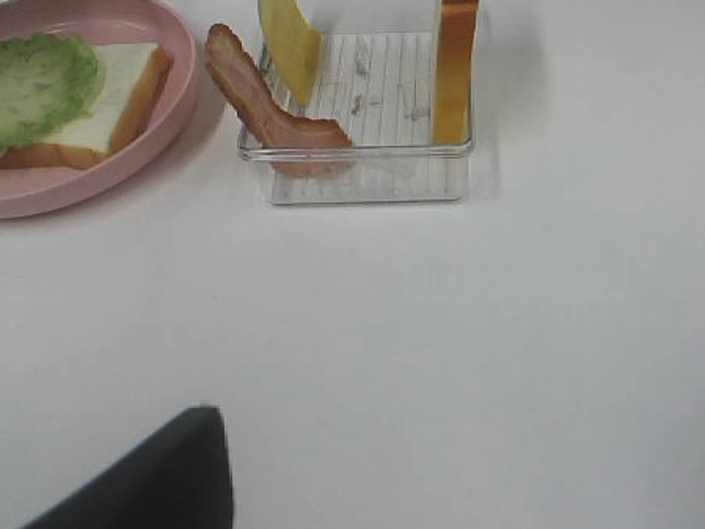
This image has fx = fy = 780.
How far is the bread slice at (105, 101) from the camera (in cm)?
52.0
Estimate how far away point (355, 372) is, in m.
0.399
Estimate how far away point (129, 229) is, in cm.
46.6
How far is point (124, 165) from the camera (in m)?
0.470
